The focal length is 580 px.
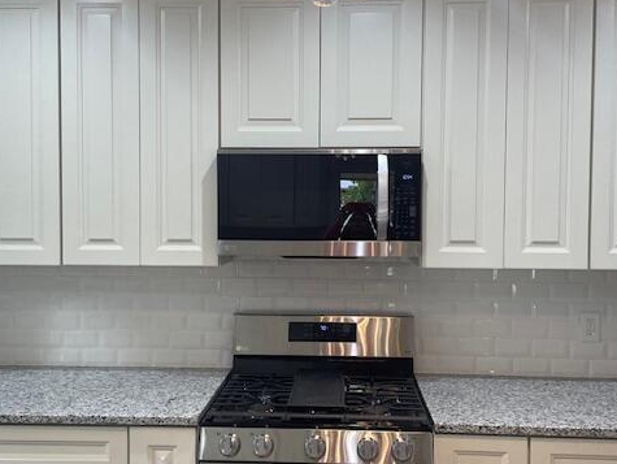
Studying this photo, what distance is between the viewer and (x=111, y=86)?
2159 millimetres

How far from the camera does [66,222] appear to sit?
7.18ft

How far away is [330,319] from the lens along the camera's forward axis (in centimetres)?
235

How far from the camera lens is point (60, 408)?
6.35 feet

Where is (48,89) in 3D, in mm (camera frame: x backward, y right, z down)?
(-2173, -960, -528)

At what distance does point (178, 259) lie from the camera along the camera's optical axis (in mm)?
2178

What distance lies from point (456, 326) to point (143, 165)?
1.40 metres

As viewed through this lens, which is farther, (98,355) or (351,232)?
(98,355)

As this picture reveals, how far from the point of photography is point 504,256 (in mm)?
2088

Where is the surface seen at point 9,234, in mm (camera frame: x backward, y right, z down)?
(-2199, -1118, 10)

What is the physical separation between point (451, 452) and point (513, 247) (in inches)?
29.4

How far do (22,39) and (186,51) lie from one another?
0.62m

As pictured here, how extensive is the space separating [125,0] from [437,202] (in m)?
1.35

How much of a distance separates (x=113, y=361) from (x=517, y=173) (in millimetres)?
1797

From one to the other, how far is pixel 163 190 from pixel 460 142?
1.10m

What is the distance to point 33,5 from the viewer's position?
7.12 feet

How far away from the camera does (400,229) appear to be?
80.7 inches

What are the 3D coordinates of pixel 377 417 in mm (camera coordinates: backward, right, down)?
(-1852, 219, 591)

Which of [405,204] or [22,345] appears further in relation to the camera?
[22,345]

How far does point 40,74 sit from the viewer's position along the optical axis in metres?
2.18

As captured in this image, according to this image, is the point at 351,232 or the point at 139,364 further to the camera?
the point at 139,364
